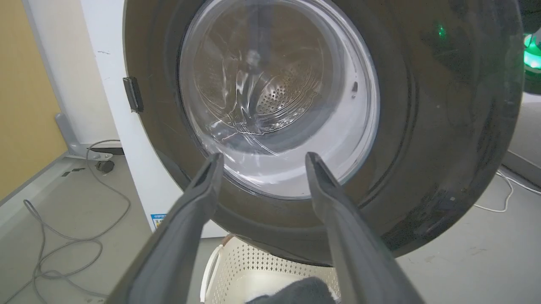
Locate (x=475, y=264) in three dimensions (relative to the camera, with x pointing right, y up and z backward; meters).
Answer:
(0.644, -0.367, -0.595)

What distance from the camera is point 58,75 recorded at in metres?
0.813

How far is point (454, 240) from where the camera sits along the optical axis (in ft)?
2.214

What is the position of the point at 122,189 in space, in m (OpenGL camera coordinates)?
(-0.600, -0.174, -0.832)

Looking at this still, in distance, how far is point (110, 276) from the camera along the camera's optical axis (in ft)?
1.769

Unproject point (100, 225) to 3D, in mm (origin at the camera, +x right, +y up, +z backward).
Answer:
(-571, -268, -680)

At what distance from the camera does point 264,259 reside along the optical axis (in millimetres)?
547

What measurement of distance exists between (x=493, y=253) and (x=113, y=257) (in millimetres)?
1203

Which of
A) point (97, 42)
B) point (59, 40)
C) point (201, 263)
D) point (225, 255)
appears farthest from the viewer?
point (59, 40)

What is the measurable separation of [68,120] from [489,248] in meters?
1.721

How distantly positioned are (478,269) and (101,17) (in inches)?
44.00

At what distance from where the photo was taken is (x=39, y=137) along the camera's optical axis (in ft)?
2.512

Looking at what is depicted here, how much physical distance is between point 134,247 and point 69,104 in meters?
0.742

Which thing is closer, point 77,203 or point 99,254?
point 99,254

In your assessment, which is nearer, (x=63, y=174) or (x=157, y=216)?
(x=157, y=216)

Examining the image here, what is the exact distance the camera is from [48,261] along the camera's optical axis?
56.0cm

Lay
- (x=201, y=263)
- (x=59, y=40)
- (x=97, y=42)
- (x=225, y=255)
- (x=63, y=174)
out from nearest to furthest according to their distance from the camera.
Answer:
(x=97, y=42)
(x=225, y=255)
(x=201, y=263)
(x=59, y=40)
(x=63, y=174)

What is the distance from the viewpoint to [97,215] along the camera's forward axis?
713 millimetres

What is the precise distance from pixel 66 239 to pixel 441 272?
1.164m

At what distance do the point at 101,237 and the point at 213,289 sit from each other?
1.593 ft

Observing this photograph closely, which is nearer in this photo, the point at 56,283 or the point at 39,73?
the point at 56,283

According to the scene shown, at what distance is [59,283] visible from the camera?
1.675ft

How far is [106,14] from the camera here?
32.0cm
